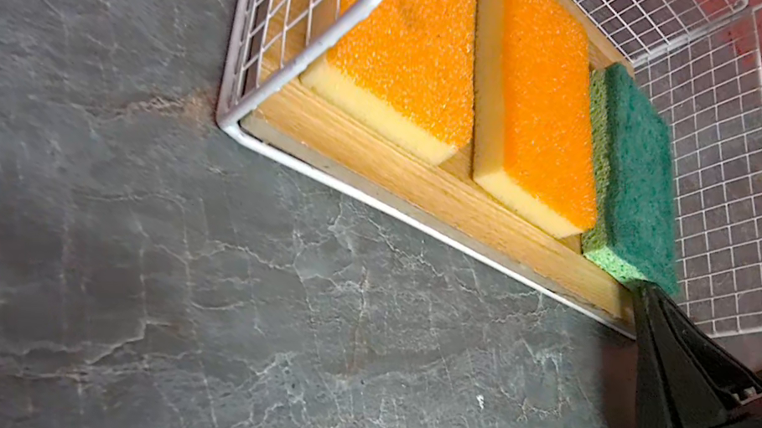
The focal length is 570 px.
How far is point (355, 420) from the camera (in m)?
0.21
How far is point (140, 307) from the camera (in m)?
0.17
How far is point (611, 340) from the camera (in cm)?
34.1
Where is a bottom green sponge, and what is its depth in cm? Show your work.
Position in the image: (636, 172)
Opposite edges: (620, 64), (630, 282)
Span in the image = √((630 − 620)² + (282 − 64)²) = 218 px
True span ≈ 12.1 cm
Depth = focal length × true span / span in the image = 570 × 12.1 / 218 = 31.6 cm
